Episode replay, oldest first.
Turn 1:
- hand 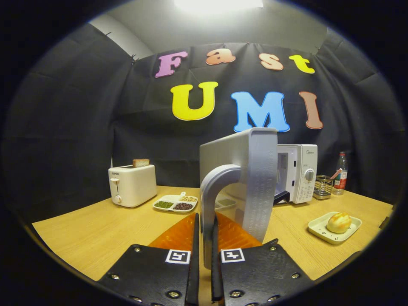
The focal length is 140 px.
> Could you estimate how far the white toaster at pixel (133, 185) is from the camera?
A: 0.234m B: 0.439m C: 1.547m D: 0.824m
B: 0.439m
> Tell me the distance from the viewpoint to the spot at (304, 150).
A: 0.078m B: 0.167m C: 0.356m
C: 0.356m
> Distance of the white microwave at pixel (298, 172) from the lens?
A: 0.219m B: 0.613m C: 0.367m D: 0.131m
C: 0.367m
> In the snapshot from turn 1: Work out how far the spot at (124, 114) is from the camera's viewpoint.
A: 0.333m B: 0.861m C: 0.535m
B: 0.861m
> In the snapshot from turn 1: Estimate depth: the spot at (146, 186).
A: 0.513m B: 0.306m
A: 0.513m
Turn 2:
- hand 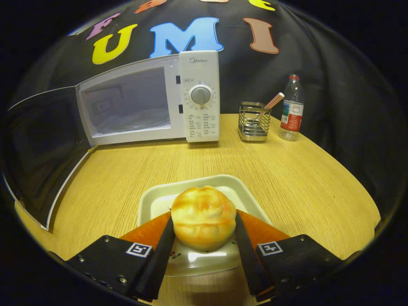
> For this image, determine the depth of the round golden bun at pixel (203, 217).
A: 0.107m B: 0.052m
A: 0.107m
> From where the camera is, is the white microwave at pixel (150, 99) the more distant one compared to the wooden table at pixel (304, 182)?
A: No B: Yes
B: Yes
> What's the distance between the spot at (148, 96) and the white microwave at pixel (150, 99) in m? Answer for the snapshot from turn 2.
0.010m
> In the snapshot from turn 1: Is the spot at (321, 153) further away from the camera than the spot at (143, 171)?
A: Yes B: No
A: Yes
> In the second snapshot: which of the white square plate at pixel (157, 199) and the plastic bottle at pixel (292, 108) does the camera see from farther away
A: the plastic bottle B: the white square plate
A: the plastic bottle
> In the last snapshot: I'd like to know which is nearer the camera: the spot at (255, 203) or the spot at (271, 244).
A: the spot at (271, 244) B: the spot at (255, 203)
A: the spot at (271, 244)
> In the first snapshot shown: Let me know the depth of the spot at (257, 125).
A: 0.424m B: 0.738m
B: 0.738m
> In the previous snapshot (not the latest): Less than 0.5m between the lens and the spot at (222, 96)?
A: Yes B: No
B: No
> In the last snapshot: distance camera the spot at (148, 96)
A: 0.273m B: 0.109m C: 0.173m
A: 0.273m
